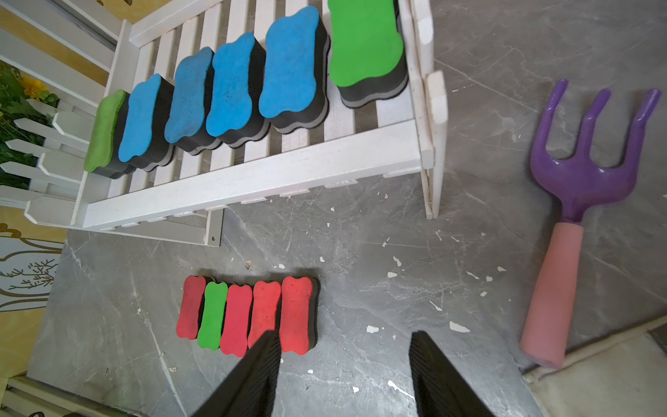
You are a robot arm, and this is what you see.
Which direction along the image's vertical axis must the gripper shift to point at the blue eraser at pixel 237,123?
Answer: up
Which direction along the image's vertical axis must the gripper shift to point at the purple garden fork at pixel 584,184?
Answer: up
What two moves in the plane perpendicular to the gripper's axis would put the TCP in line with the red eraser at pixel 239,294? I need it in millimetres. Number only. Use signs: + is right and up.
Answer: [-121, -119]
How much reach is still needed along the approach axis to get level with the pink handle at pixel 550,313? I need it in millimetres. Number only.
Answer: 64
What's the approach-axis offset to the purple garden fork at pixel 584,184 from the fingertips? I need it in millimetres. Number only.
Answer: 123
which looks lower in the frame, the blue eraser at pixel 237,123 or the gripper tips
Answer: the gripper tips
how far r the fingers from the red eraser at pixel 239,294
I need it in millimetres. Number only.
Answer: 221
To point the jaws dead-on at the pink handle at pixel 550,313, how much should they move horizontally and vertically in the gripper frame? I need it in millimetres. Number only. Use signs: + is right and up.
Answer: [157, -56]
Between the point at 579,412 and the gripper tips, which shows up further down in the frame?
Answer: the point at 579,412
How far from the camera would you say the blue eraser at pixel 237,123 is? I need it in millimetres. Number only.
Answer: 148
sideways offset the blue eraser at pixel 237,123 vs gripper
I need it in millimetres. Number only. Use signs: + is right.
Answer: -67
